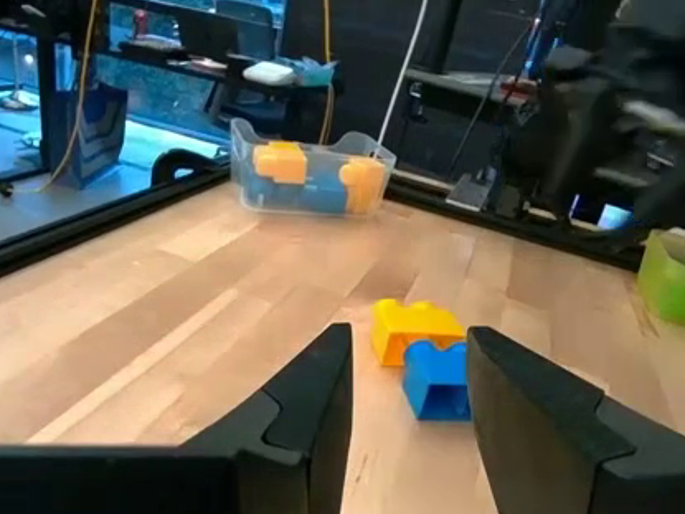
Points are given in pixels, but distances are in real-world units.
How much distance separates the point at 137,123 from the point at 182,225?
333.9 centimetres

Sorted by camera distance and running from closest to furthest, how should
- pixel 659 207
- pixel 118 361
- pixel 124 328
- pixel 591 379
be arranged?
pixel 659 207 < pixel 118 361 < pixel 124 328 < pixel 591 379

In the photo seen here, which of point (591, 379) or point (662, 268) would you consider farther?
point (662, 268)

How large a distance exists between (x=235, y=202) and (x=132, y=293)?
24.9 centimetres

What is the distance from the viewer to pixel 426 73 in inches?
45.25

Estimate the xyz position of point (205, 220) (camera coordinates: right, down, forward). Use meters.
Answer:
(-0.152, -0.040, 0.595)

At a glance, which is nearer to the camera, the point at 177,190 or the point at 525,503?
the point at 525,503

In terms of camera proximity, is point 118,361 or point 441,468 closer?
point 441,468

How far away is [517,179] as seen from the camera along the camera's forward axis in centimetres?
72.9

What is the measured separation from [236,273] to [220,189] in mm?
220

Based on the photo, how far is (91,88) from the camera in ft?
8.91

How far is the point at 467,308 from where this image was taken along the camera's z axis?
52.5 cm

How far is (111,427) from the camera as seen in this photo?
308mm

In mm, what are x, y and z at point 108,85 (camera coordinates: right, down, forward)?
(-1239, -908, 2827)

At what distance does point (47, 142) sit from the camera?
275.1 cm

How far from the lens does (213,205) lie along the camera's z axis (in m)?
0.64

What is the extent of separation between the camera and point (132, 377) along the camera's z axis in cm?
34.8

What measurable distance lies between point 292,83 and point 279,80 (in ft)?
0.26

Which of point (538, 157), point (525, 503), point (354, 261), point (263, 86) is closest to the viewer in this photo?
point (525, 503)

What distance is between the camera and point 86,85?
2662mm

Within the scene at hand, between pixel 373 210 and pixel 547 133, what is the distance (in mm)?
237

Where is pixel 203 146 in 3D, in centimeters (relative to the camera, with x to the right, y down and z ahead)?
(-89.3, -71.3, 345.5)

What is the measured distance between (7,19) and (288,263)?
231.2 cm
